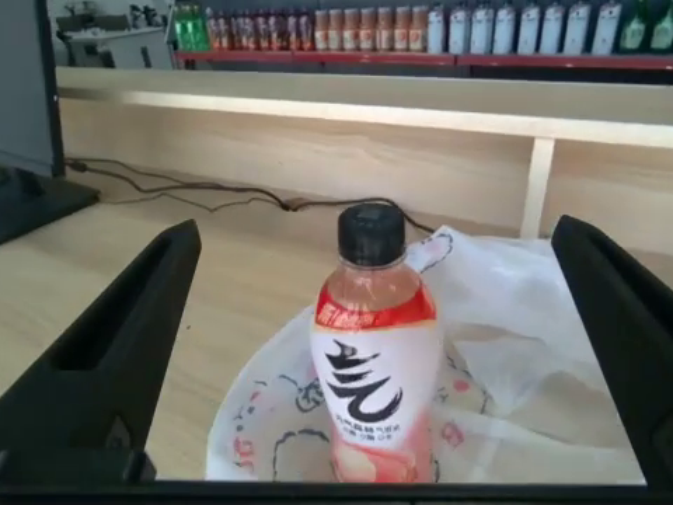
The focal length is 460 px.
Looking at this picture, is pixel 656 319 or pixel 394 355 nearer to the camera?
pixel 656 319

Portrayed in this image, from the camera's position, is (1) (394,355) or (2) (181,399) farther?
(2) (181,399)

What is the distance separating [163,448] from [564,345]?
1.014ft

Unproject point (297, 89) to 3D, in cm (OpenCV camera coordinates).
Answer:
(-4.8, -20.5, 57.6)

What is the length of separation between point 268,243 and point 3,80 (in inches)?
15.32

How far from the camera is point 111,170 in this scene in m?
0.832

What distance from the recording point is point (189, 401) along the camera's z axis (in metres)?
0.371

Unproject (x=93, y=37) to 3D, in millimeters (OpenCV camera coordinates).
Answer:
(-1879, -1665, 3551)

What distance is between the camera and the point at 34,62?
1.709ft

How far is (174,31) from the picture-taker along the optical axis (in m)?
2.147

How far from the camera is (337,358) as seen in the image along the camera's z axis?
0.177 meters

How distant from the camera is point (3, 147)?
2.025 ft

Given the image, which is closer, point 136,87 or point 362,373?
point 362,373

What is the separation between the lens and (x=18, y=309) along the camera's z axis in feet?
1.654

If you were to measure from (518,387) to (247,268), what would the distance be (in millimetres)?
305

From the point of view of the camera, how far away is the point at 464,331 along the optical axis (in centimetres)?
38.7

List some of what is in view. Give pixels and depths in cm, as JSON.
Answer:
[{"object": "bag", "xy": [530, 379], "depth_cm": 35.0}, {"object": "bottle", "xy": [373, 379], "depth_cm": 17.5}]

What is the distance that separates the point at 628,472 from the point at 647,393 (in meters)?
0.240
